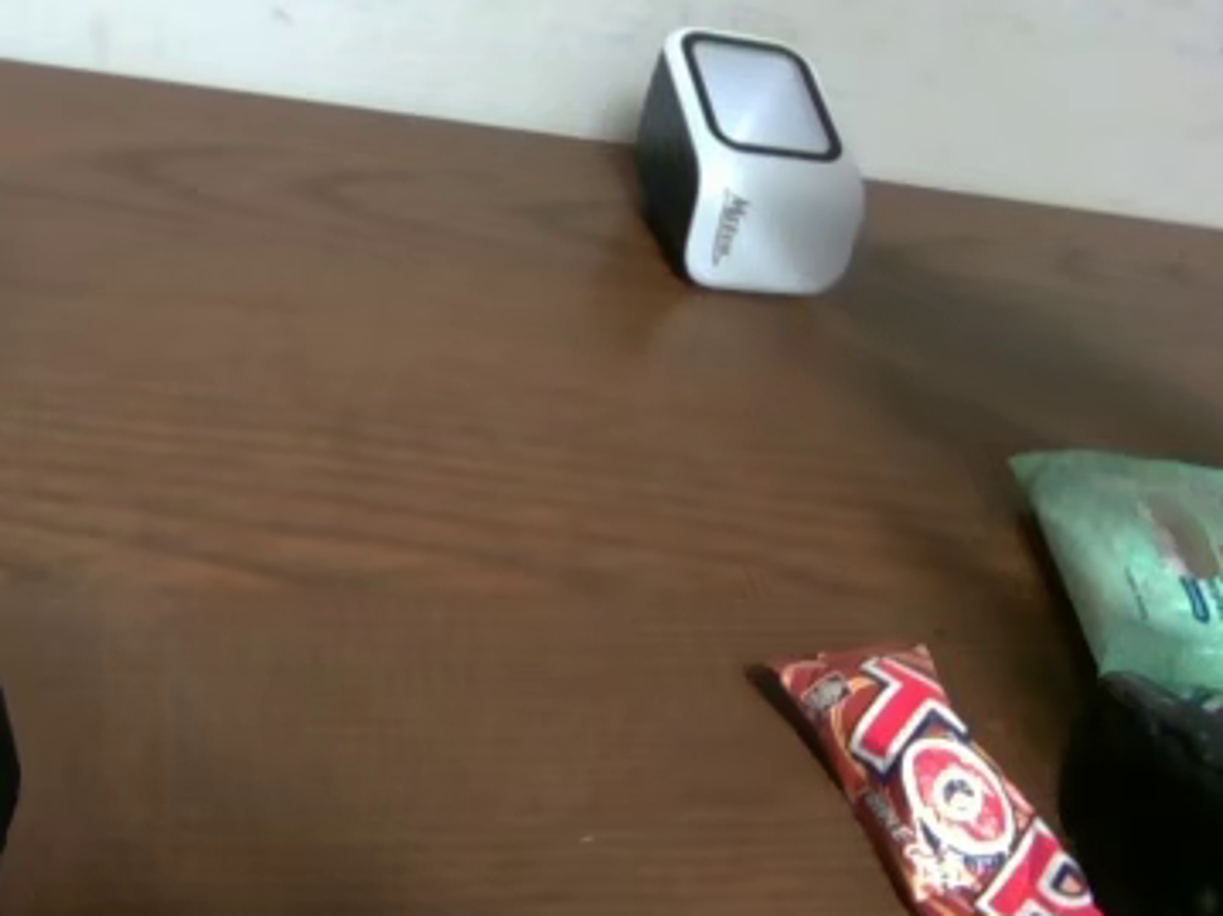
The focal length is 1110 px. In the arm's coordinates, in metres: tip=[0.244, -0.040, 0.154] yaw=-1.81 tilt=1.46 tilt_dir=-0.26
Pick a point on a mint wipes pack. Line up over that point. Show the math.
Mint wipes pack: at (1194, 624)
Spot straight below the gripper: below the picture
Error right in the picture: about 0.239 m
Error up in the picture: about 0.178 m
Picture right, in the arm's axes = (cos(yaw), sin(yaw)) = (cos(-1.81), sin(-1.81)) = (-0.237, -0.972)
Picture up, in the arm's axes = (-sin(yaw), cos(yaw)) = (0.972, -0.237)
Move = error right * picture right + error up * picture up = 0.239 * (-0.237, -0.972) + 0.178 * (0.972, -0.237) = (0.116, -0.274) m
Target = tip + move = (0.244, -0.040) + (0.116, -0.274) = (0.360, -0.314) m
Distance to move = sqrt(0.116^2 + (-0.274)^2) = 0.298 m
Lined up before moving (within 0.02 m)? 0.298 >= 0.02, so no
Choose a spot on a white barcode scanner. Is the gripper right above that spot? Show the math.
White barcode scanner: at (747, 175)
Spot straight below the gripper: below the picture
Error right in the picture: about 0.119 m
Error up in the picture: about 0.397 m
Picture right, in the arm's axes = (cos(yaw), sin(yaw)) = (cos(-1.81), sin(-1.81)) = (-0.237, -0.972)
Picture up, in the arm's axes = (-sin(yaw), cos(yaw)) = (0.972, -0.237)
Move = error right * picture right + error up * picture up = 0.119 * (-0.237, -0.972) + 0.397 * (0.972, -0.237) = (0.358, -0.210) m
Target = tip + move = (0.244, -0.040) + (0.358, -0.210) = (0.602, -0.250) m
Distance to move = sqrt(0.358^2 + (-0.210)^2) = 0.415 m
Lined up (within 0.02 m)? 0.415 >= 0.02, so no
